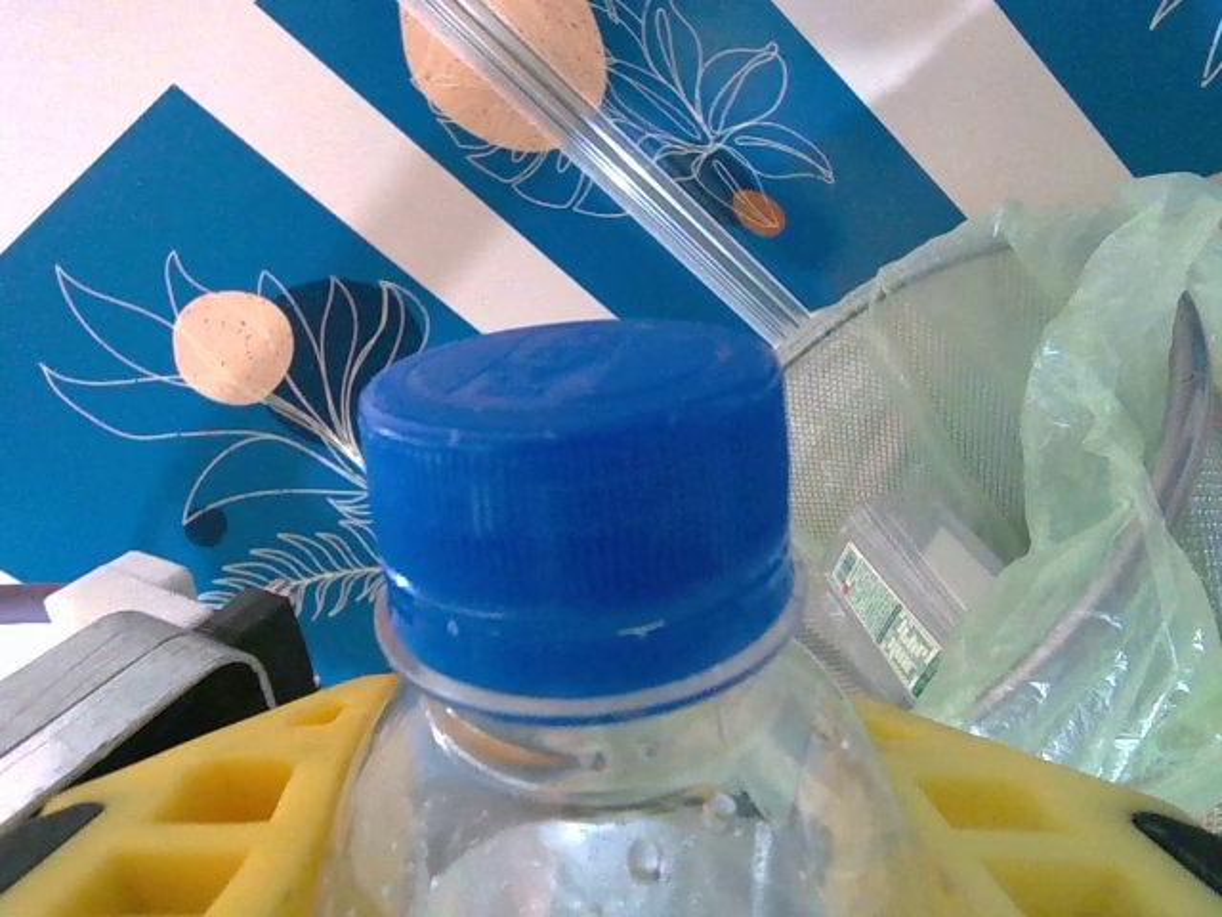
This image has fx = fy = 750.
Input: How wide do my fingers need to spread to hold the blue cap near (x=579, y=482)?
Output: 3.8 cm
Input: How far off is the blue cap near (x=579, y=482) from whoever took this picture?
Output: 5.9 cm
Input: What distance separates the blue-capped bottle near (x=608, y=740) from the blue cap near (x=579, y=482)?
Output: 2.3 cm
